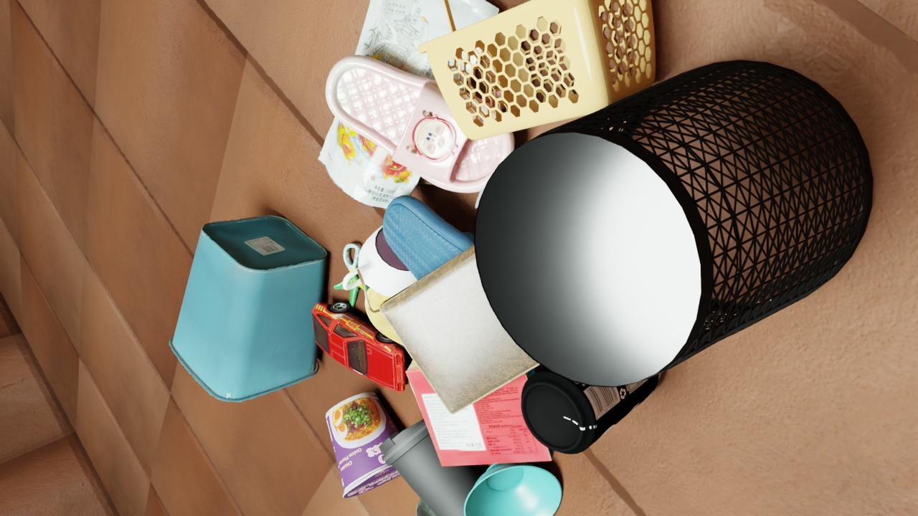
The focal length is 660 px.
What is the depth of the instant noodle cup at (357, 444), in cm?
98.1
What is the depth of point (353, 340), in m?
0.944
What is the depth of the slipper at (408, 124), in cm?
70.3
